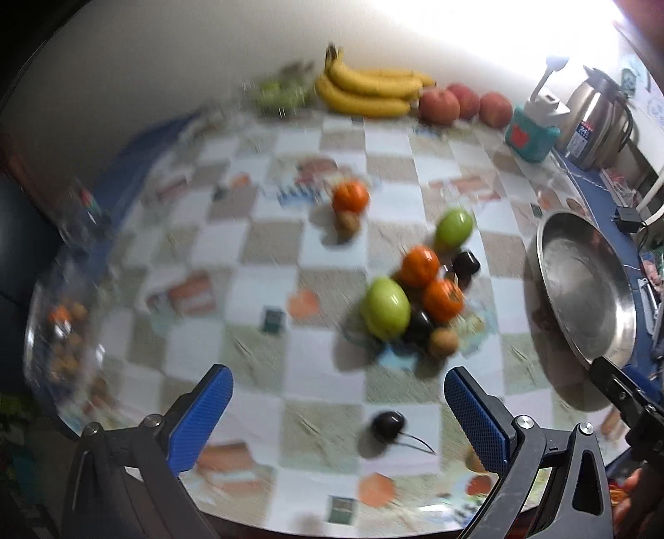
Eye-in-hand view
### Find how much deeper pixel column 381, row 88 is than the bench at column 266, row 245 in this image. Answer in cm. A rough figure will do. Leave out the unit.
5

### Please report the distance between the lens and pixel column 422, row 364. Answer in cm. A rough figure will do. Leave out the unit.
20

### Can you measure the bench at column 266, row 245 to pixel column 531, row 191? Answer in cm. A rough figure will do. Leave out the unit.
38

### Quick sanity check: pixel column 210, row 103 more than 79 cm out from the camera? Yes or no?
No.

